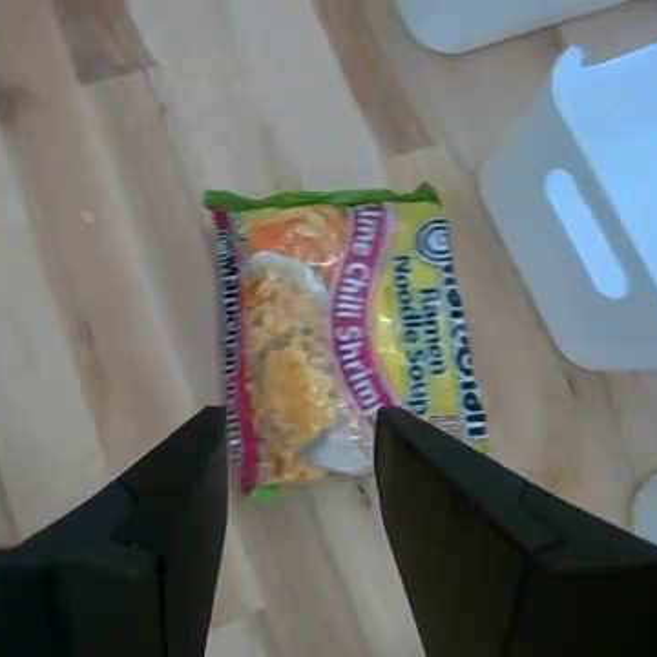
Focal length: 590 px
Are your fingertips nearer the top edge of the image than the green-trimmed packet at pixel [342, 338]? no
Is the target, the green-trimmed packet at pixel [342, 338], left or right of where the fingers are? right
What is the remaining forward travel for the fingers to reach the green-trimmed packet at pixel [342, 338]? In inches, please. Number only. 5.4
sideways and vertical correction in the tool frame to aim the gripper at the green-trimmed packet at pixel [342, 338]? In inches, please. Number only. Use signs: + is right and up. [1.1, -1.4]
